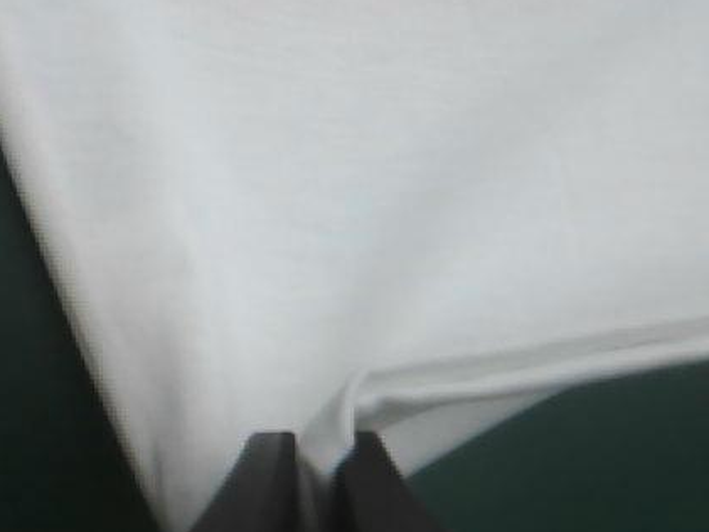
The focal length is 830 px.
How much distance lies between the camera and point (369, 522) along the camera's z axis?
0.090 meters

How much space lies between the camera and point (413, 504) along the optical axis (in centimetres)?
9.5

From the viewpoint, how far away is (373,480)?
3.91 inches

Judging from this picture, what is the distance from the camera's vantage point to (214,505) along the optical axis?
0.093 m

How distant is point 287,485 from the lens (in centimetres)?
9.9

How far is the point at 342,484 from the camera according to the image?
100 millimetres

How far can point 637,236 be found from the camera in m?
0.189

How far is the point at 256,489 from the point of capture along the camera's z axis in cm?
9.6
